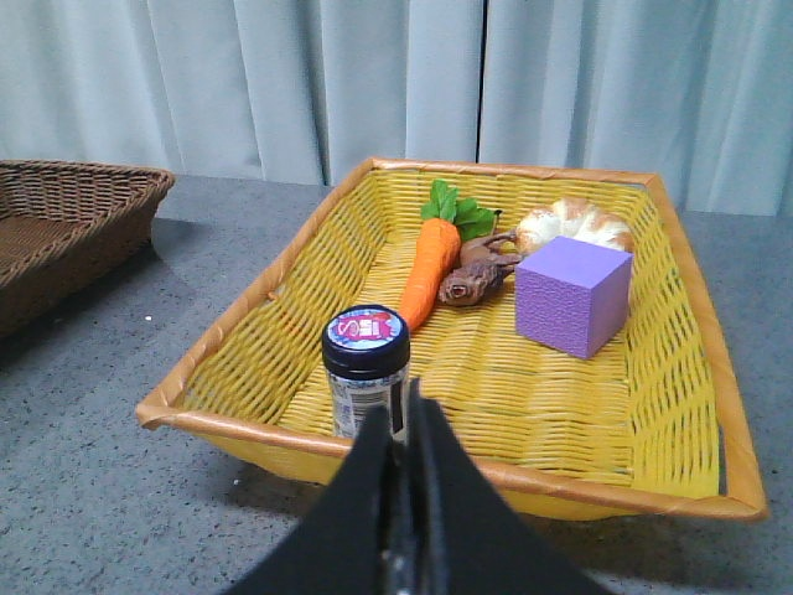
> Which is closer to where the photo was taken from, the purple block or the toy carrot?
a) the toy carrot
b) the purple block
b)
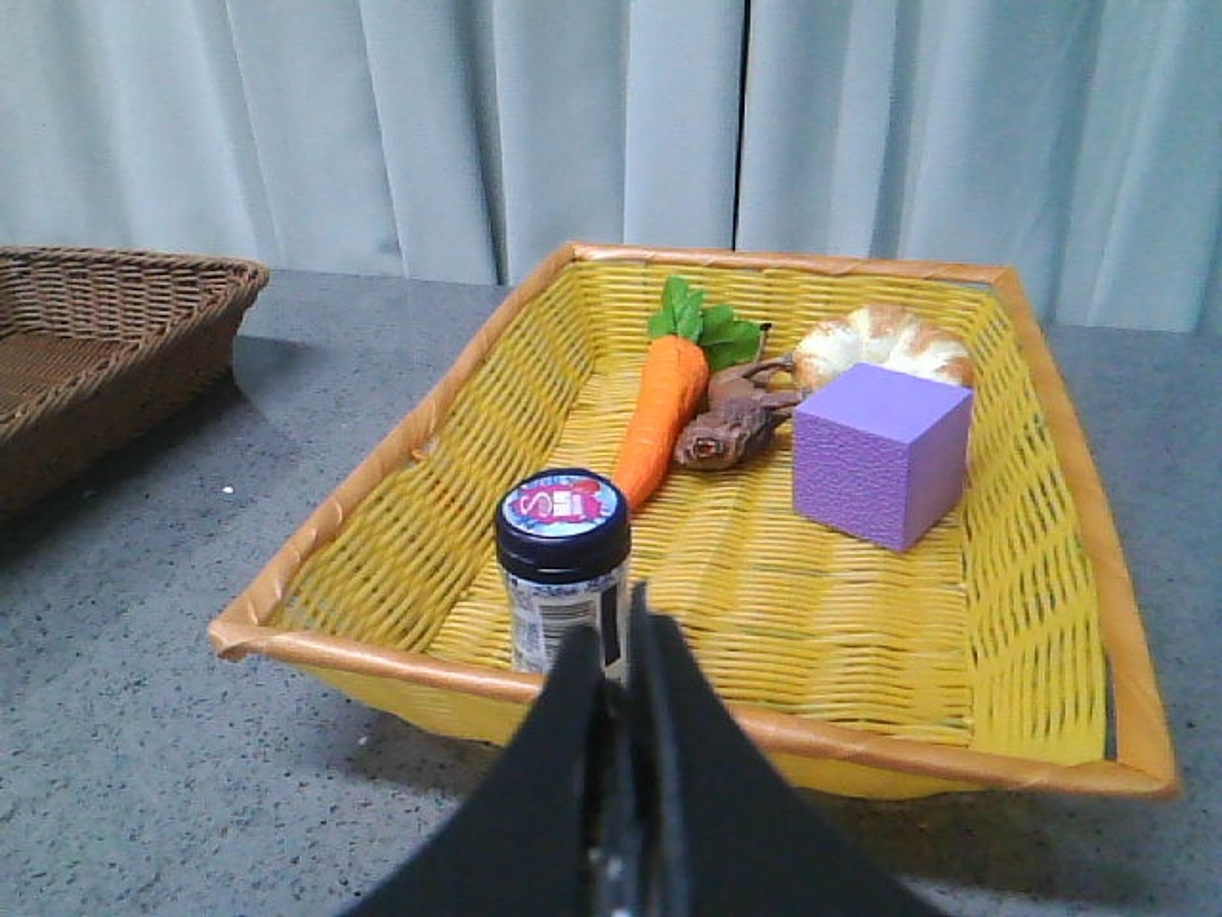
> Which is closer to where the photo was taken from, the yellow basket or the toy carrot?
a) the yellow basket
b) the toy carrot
a)
